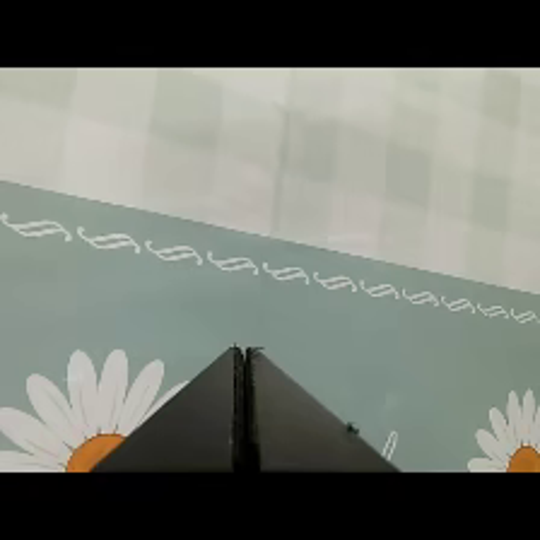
Point x=466, y=331 appears at a camera distance of sixteen inches.
Point x=90, y=280 appears at a camera distance of eleven inches.
Point x=256, y=107 appears at a camera distance of thirteen inches.
Point x=391, y=377 appears at a camera distance of fourteen inches.
Point x=398, y=254 appears at a camera distance of fifteen inches.
